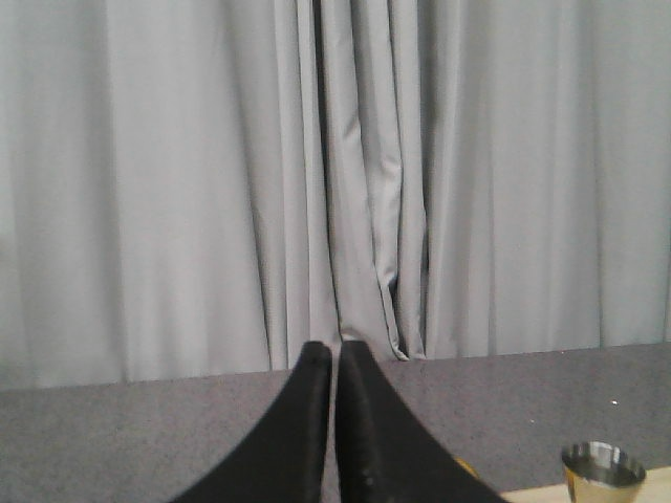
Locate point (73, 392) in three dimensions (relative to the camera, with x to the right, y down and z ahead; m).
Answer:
(-0.345, 0.213, 0.687)

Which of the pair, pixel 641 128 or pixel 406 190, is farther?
pixel 641 128

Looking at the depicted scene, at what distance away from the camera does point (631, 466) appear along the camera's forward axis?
316 millimetres

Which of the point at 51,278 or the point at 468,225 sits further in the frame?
the point at 468,225

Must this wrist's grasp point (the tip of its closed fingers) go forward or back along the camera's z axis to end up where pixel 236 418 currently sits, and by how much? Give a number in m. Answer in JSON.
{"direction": "forward", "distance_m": 0.507}

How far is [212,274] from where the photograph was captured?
2.325ft

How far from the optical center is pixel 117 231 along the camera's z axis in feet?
2.329

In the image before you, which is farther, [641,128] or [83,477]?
[641,128]

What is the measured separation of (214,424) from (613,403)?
495 mm

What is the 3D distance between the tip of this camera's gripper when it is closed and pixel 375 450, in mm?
44

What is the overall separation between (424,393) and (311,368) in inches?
24.75

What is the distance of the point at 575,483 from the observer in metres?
0.310

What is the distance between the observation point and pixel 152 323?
72.7cm

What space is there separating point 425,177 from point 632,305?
41.8cm

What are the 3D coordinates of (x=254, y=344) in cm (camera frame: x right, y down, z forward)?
(-11.8, 16.3, 74.3)

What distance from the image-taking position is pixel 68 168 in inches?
25.95

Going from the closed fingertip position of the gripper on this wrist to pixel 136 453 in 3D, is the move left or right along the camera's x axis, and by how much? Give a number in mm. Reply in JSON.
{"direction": "left", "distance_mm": 213}

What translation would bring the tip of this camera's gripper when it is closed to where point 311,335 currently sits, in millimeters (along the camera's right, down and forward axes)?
(-35, 119, 629)

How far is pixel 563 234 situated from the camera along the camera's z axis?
79.2cm

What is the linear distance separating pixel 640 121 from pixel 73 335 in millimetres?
877

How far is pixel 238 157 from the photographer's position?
2.297ft

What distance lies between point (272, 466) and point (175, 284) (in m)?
0.692

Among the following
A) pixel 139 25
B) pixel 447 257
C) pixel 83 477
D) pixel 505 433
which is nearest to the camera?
pixel 83 477

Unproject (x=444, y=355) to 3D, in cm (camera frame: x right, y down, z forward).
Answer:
(16.6, 19.2, 79.6)

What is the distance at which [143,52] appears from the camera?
0.671 metres

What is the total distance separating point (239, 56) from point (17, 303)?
42.9cm

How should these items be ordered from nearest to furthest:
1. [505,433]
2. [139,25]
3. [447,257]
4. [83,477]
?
[83,477]
[505,433]
[139,25]
[447,257]
